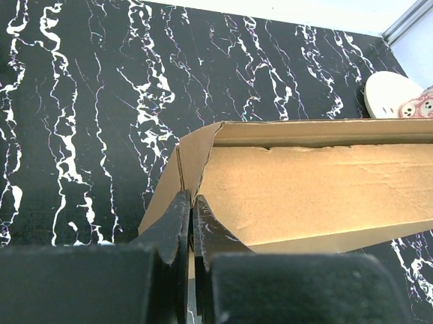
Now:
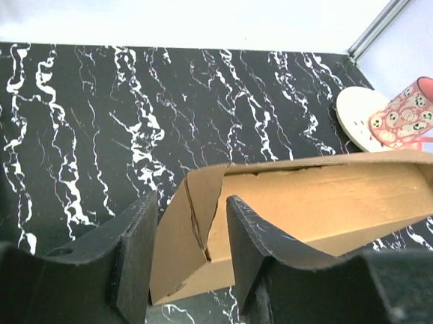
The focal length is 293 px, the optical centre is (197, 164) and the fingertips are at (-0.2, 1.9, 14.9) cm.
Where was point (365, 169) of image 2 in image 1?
[404, 153]
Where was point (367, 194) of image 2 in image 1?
[405, 184]
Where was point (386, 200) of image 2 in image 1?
[429, 193]
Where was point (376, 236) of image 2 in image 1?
[400, 235]
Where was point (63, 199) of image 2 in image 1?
[56, 153]
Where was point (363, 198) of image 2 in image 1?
[400, 188]
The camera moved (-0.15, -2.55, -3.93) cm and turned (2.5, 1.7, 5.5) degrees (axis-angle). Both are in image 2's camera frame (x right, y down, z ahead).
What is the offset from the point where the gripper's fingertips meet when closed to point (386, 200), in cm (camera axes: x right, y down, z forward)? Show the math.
Match in image 1: (429, 193)
Lens distortion: small
With the camera's turn undone = (429, 193) rotated by (-2.5, -1.7, -5.5) degrees = (418, 184)
Disparity in x = 418 - 386 = 32 px
Pixels from centre = 418 - 197 = 221 px
Depth = (focal length * move right - pixels from centre * move ahead) / disparity = (293 * (-0.15) - 221 * (-3.93)) / 32 = (-43.95 - (-868.53)) / 32 = 824.58 / 32 = 25.8 cm
Right of the camera ≈ 16.9 cm
Down from the camera ≈ 3.3 cm
From the fingertips = (right, down, depth) - fingertips = (16.9, 3.3, 25.8) - (-0.2, 1.9, 14.9) = (17.1, 1.4, 10.9) cm
If I closed now, would that point be between the fingertips? no
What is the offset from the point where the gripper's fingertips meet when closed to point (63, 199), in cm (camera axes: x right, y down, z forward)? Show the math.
Match in image 1: (56, 153)
Lens distortion: small
With the camera's turn undone = (56, 153) rotated by (-2.5, -1.7, -5.5) degrees = (45, 180)
Disparity in y = 180 - 199 = -19 px
Pixels from centre = 180 - 164 = 16 px
Depth = (focal length * move down - pixels from centre * move ahead) / disparity = (293 * (-2.55) - 16 * (-3.93)) / (-19) = (-747.15 - (-62.88)) / (-19) = -684.27 / (-19) = 36.0 cm
Right of the camera = (x - centre x) * depth / focal length = (63 - 197) * 36.0 / 293 = -16.5 cm
Down from the camera = (y - centre y) * depth / focal length = (199 - 164) * 36.0 / 293 = 4.3 cm
From the fingertips = (right, down, depth) - fingertips = (-16.5, 4.3, 36.0) - (-0.2, 1.9, 14.9) = (-16.3, 2.4, 21.1) cm
If I closed now, would that point be between the fingertips? no
